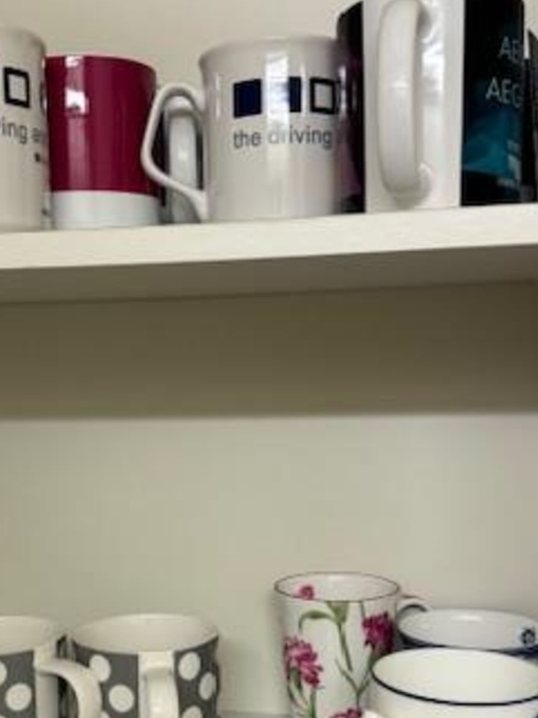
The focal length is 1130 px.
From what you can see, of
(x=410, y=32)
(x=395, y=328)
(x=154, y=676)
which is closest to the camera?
(x=410, y=32)

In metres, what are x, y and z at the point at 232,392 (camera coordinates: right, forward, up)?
(-0.02, 0.73, -0.02)

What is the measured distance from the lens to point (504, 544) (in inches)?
27.6

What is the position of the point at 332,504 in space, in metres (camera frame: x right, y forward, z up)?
(0.04, 0.72, -0.09)

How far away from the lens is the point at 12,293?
69 cm

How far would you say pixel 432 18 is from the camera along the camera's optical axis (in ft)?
1.69

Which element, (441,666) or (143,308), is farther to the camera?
(143,308)

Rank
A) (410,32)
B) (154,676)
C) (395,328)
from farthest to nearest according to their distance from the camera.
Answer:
(395,328) → (154,676) → (410,32)

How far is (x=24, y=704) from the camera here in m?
0.59

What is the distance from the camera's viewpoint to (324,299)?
73cm

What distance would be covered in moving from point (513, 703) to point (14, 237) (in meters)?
0.31

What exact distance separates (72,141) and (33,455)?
246mm

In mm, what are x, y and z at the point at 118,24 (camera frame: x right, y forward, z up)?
(-96, 740, 209)

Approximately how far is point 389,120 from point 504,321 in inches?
9.9

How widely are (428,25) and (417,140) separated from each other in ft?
0.18

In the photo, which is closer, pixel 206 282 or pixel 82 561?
pixel 206 282

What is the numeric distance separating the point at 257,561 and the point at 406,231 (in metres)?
0.32

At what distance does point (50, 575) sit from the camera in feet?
2.48

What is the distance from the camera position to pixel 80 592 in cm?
75

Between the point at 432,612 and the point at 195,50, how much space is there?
375 mm

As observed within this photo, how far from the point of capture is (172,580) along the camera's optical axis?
0.74m

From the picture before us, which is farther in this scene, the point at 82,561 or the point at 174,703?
the point at 82,561

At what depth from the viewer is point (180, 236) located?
50 centimetres
